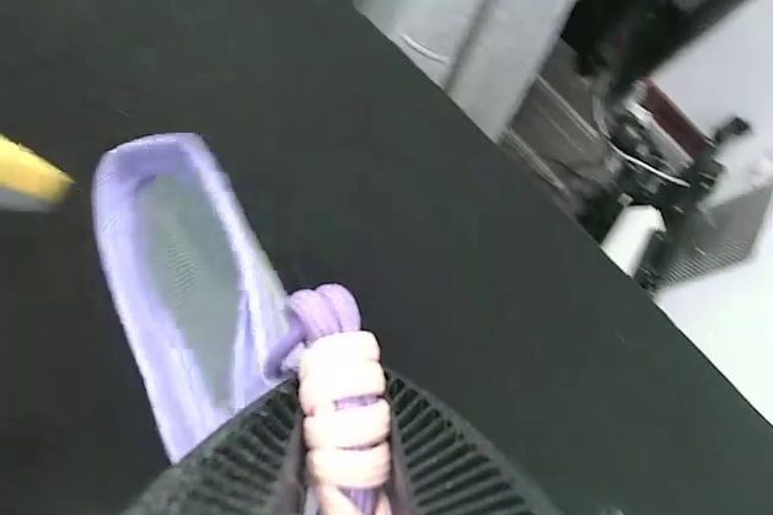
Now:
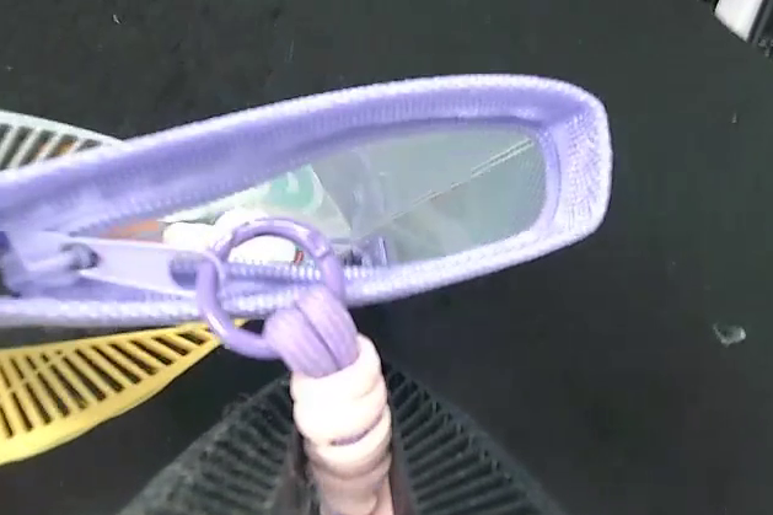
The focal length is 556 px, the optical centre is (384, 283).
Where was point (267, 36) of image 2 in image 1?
[270, 199]
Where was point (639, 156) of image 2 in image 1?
[550, 344]
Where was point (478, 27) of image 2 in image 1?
[436, 223]
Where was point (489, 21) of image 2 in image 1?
[445, 221]
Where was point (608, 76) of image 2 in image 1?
[530, 278]
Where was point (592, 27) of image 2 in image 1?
[521, 240]
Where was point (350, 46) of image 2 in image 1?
[336, 219]
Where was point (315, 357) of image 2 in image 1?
moved
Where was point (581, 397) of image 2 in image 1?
out of view
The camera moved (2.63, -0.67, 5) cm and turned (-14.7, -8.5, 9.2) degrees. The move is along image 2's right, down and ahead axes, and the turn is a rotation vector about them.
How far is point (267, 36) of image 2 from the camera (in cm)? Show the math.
In image 1: (270, 199)
Lens distortion: small
With the camera's turn undone = (270, 199) rotated by (14.7, 8.5, -9.2) degrees = (325, 62)
Parallax in x = 325 - 267 = 58 px
Pixels from centre = 325 - 384 = -59 px
Depth = (focal length * move right - pixels from centre * move ahead) / parallax = (556 * 2.63 - (-59) * 5) / 58 = (1462.28 - (-295)) / 58 = 1757.28 / 58 = 30.3 cm
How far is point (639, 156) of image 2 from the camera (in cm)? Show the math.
In image 1: (550, 344)
Lens distortion: small
With the camera's turn undone = (550, 344) rotated by (14.7, 8.5, -9.2) degrees = (644, 164)
Parallax in y = 164 - 156 = 8 px, too small to triangulate
Estimated depth: about 33.9 cm
